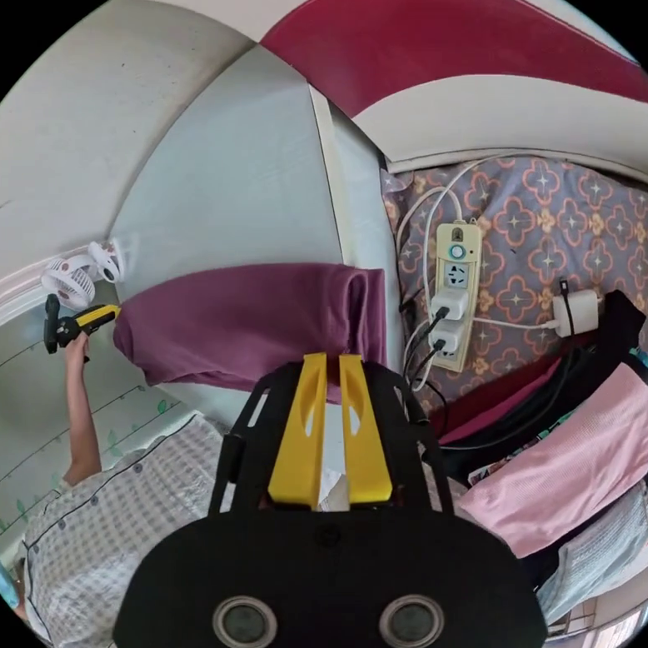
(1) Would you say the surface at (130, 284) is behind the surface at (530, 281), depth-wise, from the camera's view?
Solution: Yes
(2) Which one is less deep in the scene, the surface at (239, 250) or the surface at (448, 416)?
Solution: The surface at (239, 250)
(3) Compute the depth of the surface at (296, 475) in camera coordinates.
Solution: 0.058 m
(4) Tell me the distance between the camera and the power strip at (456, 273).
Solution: 0.302 m
